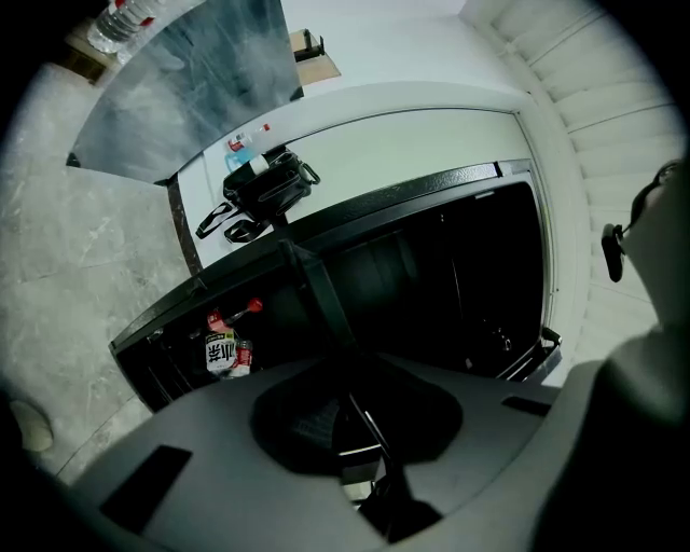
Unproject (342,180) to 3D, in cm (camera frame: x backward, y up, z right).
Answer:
(-74.0, 46.8, -2.7)

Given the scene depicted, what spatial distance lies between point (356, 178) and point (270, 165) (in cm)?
41.2

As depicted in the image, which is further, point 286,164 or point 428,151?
point 428,151

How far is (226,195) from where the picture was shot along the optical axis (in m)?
0.486

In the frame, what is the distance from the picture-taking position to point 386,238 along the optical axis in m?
0.463

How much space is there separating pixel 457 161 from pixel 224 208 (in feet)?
3.979

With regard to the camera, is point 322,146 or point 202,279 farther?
point 322,146

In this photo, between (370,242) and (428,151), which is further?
(428,151)

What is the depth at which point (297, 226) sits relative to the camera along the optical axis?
0.147 metres

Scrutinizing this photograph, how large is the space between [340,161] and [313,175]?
0.275 metres

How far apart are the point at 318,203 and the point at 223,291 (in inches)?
27.57

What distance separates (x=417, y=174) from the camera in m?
0.740

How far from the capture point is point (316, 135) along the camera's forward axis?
715 millimetres

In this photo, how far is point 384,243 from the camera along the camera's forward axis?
1.528ft

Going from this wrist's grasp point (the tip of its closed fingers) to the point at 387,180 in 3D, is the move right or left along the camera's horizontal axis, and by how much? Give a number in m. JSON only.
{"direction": "right", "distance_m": 0.193}

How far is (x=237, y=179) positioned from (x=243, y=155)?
25.6 centimetres

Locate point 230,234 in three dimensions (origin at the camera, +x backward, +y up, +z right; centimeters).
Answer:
(-55.8, 16.1, -46.9)

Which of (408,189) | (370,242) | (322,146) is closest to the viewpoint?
(408,189)

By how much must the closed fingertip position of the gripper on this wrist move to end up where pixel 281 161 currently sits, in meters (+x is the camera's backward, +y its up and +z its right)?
(-0.388, 0.468, -0.248)

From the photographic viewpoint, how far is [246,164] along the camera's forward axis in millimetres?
472

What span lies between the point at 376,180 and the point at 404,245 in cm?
47.4

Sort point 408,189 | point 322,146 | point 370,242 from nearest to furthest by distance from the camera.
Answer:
point 408,189 < point 370,242 < point 322,146

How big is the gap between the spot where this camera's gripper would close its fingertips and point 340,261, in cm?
37.6

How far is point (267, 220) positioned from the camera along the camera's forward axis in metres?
0.681

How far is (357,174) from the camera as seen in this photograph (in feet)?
2.419

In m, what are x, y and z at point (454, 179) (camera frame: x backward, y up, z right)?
(-0.147, 0.106, 0.119)
